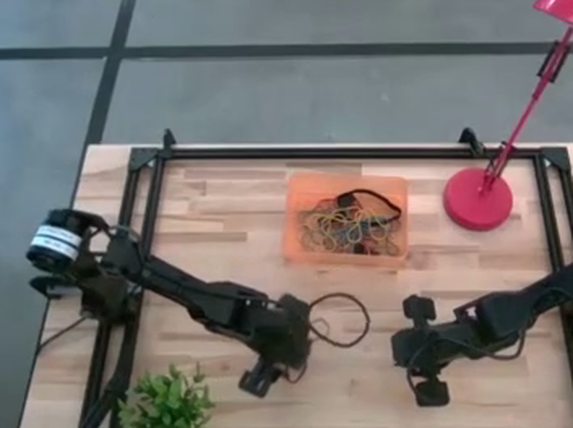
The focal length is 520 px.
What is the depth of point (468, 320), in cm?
78.0
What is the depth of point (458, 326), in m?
0.786
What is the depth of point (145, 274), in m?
0.692
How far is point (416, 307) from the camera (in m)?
0.909
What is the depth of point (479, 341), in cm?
76.8
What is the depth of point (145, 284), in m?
0.705
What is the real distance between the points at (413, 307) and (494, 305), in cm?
17.9
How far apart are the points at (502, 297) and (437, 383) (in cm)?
20.6
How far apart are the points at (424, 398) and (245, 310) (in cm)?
32.5
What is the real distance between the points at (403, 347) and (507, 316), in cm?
17.7
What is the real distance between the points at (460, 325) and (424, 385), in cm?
14.0
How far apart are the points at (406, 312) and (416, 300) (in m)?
0.026
